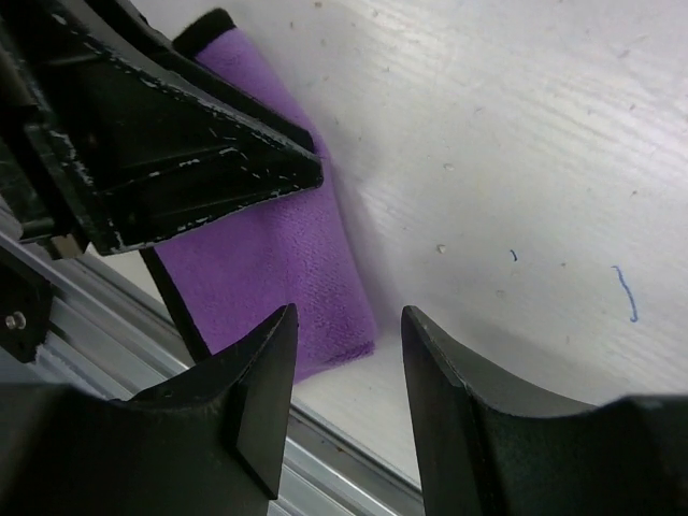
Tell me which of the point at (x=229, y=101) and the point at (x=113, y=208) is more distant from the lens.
the point at (x=229, y=101)
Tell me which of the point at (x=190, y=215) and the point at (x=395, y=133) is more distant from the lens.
the point at (x=395, y=133)
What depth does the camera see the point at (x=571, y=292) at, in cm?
17.3 cm
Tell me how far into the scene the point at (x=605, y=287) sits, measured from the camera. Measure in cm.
16.8 cm
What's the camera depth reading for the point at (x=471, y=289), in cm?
18.9 cm
